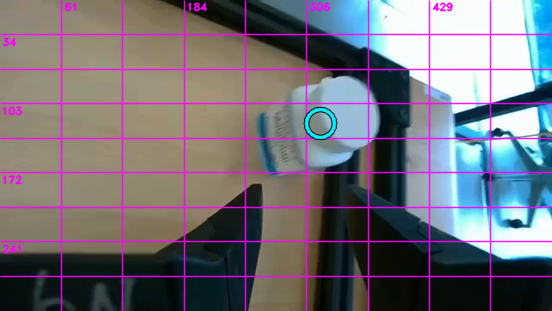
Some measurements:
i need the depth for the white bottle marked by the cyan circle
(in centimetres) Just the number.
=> 14.3
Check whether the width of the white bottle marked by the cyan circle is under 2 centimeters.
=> no
